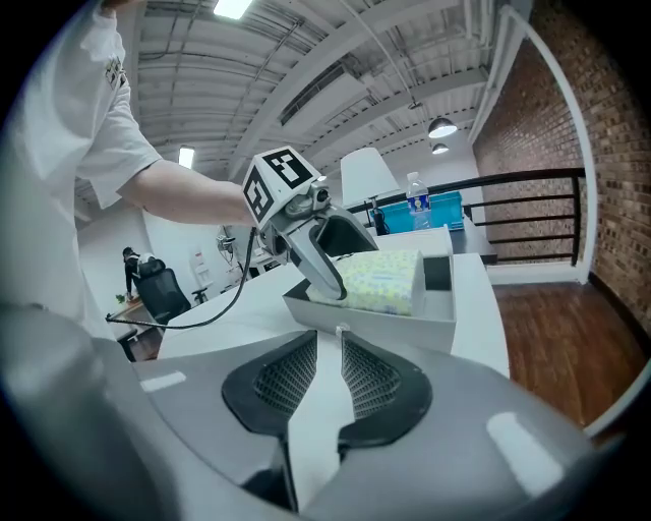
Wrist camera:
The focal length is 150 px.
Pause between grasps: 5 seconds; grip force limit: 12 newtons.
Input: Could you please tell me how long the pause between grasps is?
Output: 5 seconds
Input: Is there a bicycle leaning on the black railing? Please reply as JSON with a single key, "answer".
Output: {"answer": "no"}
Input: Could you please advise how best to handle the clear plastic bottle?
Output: Grip it gently and keep it upright.
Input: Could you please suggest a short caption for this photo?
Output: Handheld gripper over an open box
Input: Say the depth of the box seen at (379, 316). Answer in centimetres.
Output: 14.1 centimetres, roughly.
